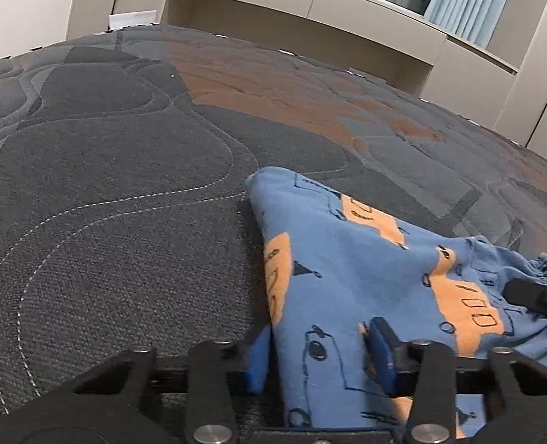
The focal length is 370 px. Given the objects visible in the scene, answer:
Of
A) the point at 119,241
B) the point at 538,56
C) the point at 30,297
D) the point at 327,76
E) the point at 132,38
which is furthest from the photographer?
the point at 538,56

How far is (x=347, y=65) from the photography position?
212.0cm

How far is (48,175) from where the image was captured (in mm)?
245

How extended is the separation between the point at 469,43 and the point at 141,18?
1.575 meters

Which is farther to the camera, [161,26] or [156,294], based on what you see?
[161,26]

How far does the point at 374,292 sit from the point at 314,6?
1.763m

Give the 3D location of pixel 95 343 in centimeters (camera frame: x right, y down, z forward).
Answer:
(-8.2, 5.3, 14.8)

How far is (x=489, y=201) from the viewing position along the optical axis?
1.603 feet

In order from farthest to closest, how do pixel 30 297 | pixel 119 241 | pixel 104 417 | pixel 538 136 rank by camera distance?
pixel 538 136
pixel 119 241
pixel 30 297
pixel 104 417

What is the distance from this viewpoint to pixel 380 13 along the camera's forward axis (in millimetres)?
1566

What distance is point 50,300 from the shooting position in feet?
0.522

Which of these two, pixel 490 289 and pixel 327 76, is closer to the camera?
pixel 490 289

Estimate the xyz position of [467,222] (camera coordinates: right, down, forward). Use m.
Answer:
(0.221, -0.001, 0.386)

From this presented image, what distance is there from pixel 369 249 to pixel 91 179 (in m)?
0.205

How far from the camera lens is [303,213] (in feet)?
0.671

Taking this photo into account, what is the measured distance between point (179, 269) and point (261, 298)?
4.9 centimetres

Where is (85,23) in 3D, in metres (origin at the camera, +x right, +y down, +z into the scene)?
(-1.049, -1.069, 1.617)

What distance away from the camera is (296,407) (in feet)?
0.359

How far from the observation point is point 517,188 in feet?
2.132

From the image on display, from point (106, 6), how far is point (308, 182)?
196.1 cm

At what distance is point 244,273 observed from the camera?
21.6 centimetres

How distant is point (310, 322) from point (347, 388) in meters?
0.035

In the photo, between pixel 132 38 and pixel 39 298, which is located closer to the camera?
pixel 39 298
